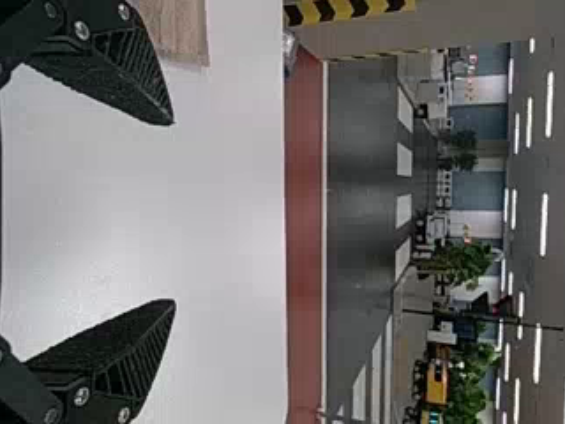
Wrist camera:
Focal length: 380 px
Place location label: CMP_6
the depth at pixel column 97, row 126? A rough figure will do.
0.3 meters.
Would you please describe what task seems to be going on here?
Unclear; an empty gripper over a white surface.
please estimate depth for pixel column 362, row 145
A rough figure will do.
4.3 meters.
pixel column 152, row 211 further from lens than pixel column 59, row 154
Yes.
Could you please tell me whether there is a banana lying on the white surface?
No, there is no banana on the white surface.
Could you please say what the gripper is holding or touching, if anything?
Nothing; it's open and empty.
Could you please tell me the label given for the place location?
The place location label is CMP_6.
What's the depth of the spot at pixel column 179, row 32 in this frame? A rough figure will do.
0.3 meters.
